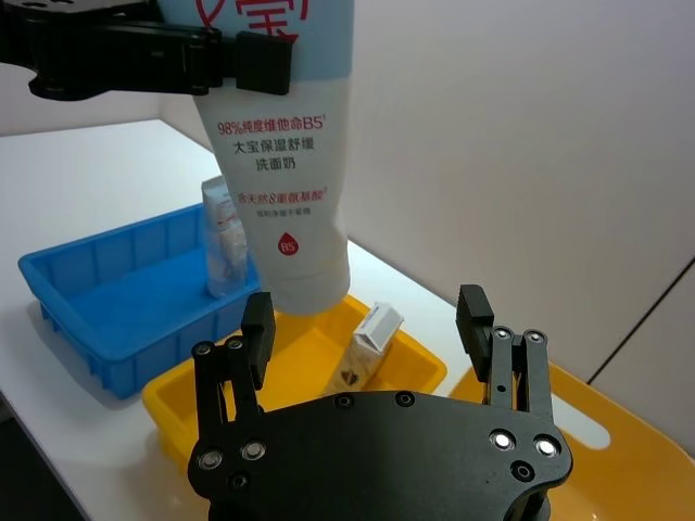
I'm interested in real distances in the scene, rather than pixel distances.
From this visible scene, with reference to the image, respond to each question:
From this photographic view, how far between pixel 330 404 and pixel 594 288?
18.52 inches

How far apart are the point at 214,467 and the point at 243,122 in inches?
4.63

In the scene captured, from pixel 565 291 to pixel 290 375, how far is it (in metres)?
0.341

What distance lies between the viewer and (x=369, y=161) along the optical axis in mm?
630

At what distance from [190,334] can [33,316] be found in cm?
19.5

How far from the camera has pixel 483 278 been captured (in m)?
0.582

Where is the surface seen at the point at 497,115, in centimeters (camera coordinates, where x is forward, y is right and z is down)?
(48.8, 17.1, -16.6)

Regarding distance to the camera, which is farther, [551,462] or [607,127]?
[607,127]

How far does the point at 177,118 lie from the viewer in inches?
35.90

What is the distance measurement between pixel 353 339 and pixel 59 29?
0.324 metres

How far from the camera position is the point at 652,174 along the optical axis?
1.362 feet

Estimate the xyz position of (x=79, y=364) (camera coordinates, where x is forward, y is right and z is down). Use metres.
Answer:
(0.432, -0.275, 0.107)

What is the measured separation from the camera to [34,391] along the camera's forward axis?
0.400 meters

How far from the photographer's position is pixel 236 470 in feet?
0.337

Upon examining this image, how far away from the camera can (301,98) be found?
0.511 ft

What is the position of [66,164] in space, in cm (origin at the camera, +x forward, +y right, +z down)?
(71.8, -48.0, -16.2)

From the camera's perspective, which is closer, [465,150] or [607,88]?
[607,88]

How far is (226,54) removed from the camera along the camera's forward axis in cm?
14.5

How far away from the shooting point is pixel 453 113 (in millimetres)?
521

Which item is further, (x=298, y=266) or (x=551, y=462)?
(x=298, y=266)

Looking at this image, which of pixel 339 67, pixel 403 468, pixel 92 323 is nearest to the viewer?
pixel 403 468

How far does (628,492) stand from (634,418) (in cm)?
8.2

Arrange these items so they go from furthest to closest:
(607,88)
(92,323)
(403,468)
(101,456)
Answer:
1. (92,323)
2. (607,88)
3. (101,456)
4. (403,468)
